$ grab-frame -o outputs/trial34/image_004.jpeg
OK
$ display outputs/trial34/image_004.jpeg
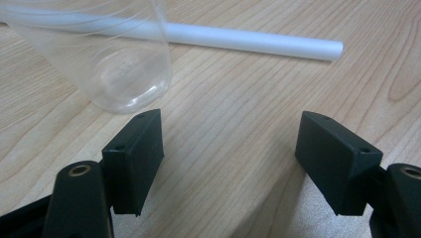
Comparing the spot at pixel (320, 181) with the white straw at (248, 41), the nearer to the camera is the spot at pixel (320, 181).
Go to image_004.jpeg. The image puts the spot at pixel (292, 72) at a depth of 13.0 centimeters.
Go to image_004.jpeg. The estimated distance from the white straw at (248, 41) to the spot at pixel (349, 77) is 6.4 centimeters.
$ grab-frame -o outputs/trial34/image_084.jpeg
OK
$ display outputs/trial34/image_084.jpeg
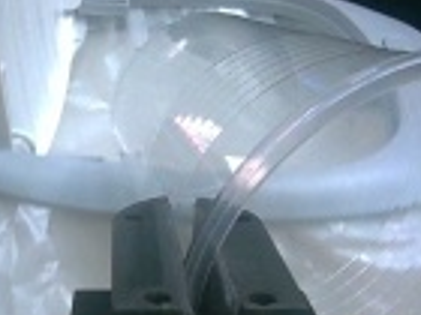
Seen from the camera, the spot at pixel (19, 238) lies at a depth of 18.6 centimeters.
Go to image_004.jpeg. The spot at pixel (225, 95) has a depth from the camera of 12.2 centimeters.
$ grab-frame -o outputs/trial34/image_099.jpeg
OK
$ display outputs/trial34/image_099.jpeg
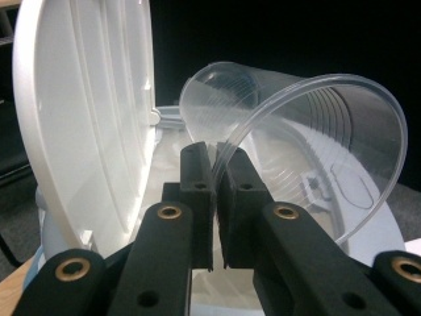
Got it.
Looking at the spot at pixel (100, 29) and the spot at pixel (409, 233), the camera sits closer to the spot at pixel (100, 29).
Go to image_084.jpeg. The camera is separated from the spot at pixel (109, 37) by 33.7 centimeters.
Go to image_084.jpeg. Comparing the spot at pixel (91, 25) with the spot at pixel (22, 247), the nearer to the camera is the spot at pixel (22, 247).
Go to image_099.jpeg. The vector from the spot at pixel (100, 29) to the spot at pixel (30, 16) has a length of 6.3 centimeters.
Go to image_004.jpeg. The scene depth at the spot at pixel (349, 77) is 12.9 centimeters.
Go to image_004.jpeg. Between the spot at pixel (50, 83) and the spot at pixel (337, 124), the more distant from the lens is the spot at pixel (50, 83).
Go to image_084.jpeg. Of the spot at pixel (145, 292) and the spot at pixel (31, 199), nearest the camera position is the spot at pixel (145, 292).
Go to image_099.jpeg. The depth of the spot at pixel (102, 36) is 13.0 centimeters.
